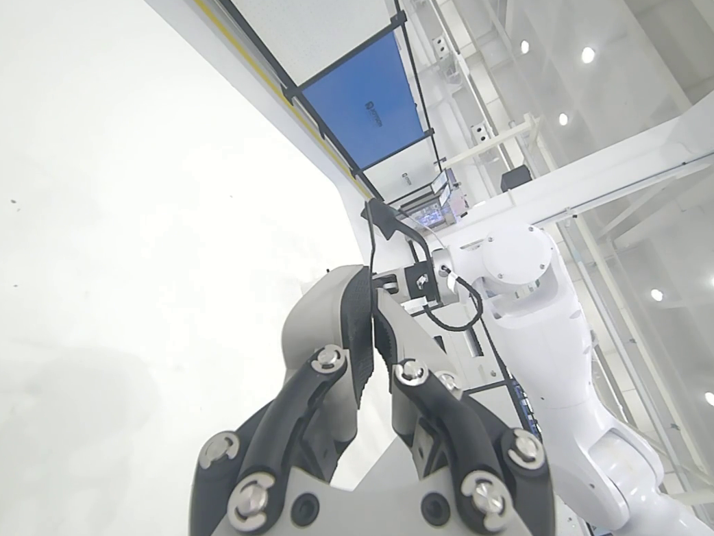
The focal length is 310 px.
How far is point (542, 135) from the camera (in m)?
4.376
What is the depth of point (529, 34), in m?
3.900
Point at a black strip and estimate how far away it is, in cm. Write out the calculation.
Position in the image: (398, 19)
Endpoints: (299, 92), (405, 15)
Size in the image = sqrt((405 - 299)^2 + (92 - 15)^2) = 131 px
Physical size ≈ 89.0 cm
Depth = focal length * physical size / size in the image = 310 * 89.0 / 131 = 210.6 cm
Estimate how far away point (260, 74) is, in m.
2.015
